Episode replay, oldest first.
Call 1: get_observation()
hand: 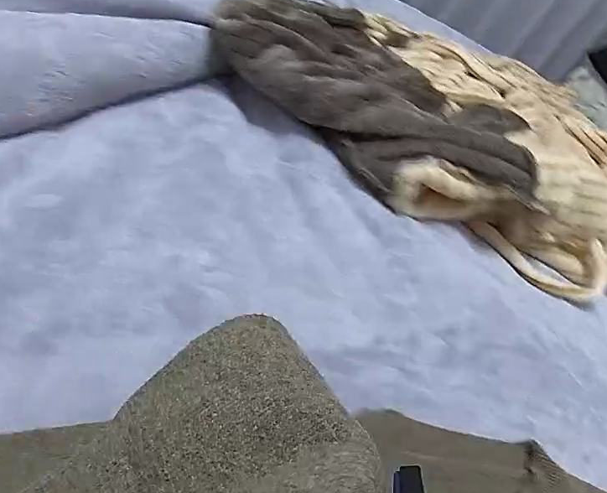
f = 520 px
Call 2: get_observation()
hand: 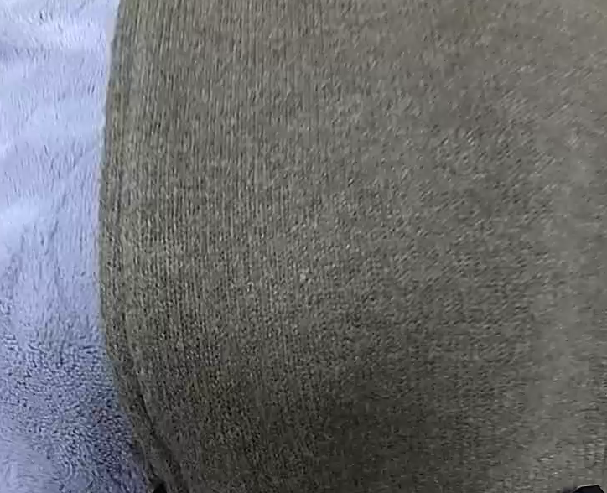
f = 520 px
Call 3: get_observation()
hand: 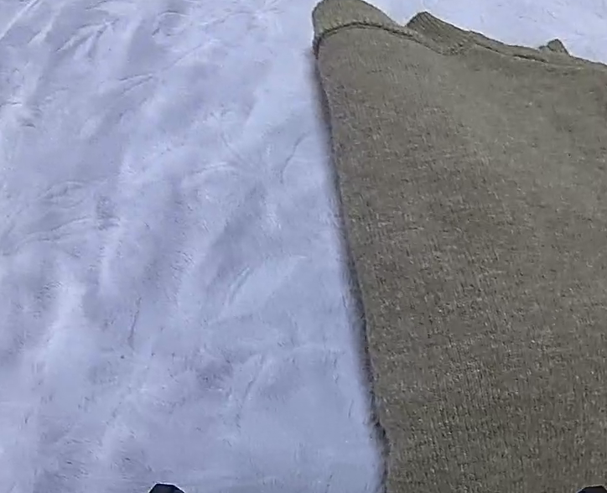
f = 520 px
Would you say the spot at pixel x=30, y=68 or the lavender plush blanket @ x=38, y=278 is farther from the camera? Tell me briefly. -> Probably the spot at pixel x=30, y=68.
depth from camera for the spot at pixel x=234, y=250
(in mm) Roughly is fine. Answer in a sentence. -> Its depth is about 222 millimeters.
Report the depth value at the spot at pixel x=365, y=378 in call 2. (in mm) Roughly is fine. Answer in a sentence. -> The depth is 106 millimeters.
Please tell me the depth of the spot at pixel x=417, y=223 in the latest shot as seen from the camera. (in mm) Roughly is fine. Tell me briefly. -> 185 millimeters.
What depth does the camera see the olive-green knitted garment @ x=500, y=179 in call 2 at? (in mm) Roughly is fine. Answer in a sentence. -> I'd estimate 107 millimeters.
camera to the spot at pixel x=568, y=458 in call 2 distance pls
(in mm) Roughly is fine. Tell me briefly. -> 111 millimeters, roughly.
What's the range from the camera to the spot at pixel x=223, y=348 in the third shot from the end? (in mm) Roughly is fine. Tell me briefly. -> Close to 138 millimeters.
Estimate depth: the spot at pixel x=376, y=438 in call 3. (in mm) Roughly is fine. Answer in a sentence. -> Its depth is about 190 millimeters.
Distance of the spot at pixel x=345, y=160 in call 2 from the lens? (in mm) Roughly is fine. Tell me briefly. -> Around 105 millimeters.
